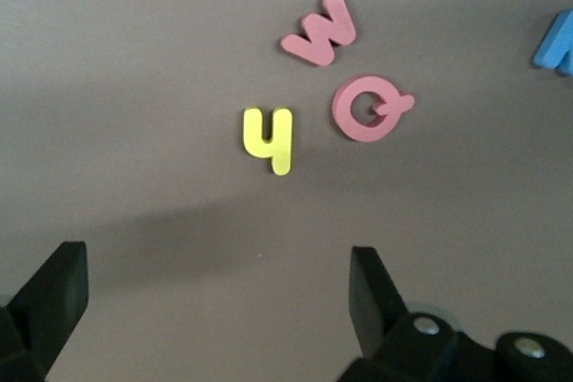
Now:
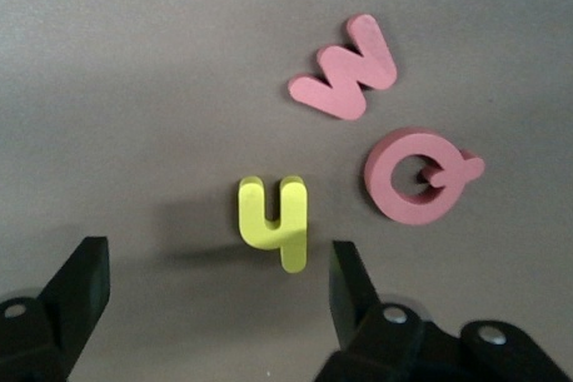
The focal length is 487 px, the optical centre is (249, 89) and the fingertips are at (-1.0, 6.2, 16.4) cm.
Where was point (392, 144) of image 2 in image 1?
[351, 84]
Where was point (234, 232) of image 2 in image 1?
[240, 145]
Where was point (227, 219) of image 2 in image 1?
[234, 136]
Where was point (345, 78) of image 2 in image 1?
[321, 36]
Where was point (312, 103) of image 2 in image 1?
[297, 53]
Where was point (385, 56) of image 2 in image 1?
[348, 22]
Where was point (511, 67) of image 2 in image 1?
[434, 33]
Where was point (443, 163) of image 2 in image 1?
[386, 98]
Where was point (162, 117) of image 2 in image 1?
[191, 62]
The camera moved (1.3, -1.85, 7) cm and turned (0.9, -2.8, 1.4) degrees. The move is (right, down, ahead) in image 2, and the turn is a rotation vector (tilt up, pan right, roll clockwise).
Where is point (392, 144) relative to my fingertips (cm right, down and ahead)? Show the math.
Match in image 1: (351, 84)
Lens distortion: small
With the camera's turn undone = (351, 84) rotated by (-0.9, 2.8, -1.4) degrees = (376, 89)
Parallax in y = 89 − 144 = -55 px
Pixels from centre = 89 − 89 = 0 px
Depth = (focal length × move down − pixels from centre × move ahead) / parallax = (487 × (-1.85) − 0 × 7) / (-55) = (-900.95 − 0) / (-55) = -900.95 / (-55) = 16.4 cm
Right of the camera = (x − centre x) × depth / focal length = (392 − 249) × 16.4 / 487 = 4.8 cm
Down from the camera = (y − centre y) × depth / focal length = (144 − 89) × 16.4 / 487 = 1.9 cm
Offset = (right, down, depth) − fingertips = (4.8, 1.9, 16.4) − (-1.0, 6.2, 16.4) = (5.8, -4.3, 0.0) cm
Between the fingers? no
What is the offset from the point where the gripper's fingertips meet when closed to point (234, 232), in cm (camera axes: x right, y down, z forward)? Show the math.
Match in image 1: (240, 145)
Lens distortion: small
With the camera's turn undone = (240, 145) rotated by (-0.9, 2.8, -1.4) degrees = (265, 153)
Parallax in y = 153 − 232 = -79 px
Pixels from centre = 153 − 89 = 64 px
Depth = (focal length × move down − pixels from centre × move ahead) / parallax = (487 × (-1.85) − 64 × 7) / (-79) = (-900.95 − 448) / (-79) = -1348.95 / (-79) = 17.1 cm
Right of the camera = (x − centre x) × depth / focal length = (234 − 249) × 17.1 / 487 = -0.5 cm
Down from the camera = (y − centre y) × depth / focal length = (232 − 89) × 17.1 / 487 = 5.0 cm
Offset = (right, down, depth) − fingertips = (-0.5, 5.0, 17.1) − (-1.0, 6.2, 16.4) = (0.5, -1.2, 0.7) cm
Between the fingers? maybe
